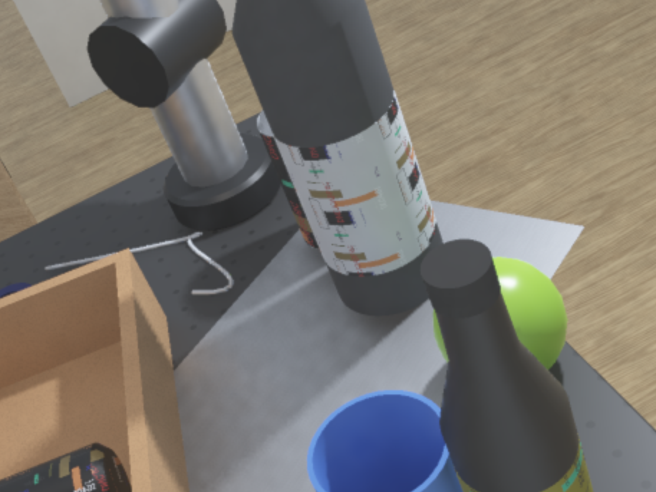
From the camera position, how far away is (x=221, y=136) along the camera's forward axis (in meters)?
0.89

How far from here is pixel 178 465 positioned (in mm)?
696

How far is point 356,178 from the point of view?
0.69 m

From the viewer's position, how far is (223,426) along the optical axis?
2.410 feet

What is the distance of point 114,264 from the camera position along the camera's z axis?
0.80 meters

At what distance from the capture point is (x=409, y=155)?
2.354 feet

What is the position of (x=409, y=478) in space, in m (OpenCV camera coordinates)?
(0.046, 0.131, 0.604)

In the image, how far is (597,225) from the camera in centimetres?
186.3

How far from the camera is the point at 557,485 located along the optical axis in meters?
0.48

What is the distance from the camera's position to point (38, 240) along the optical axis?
100.1 cm
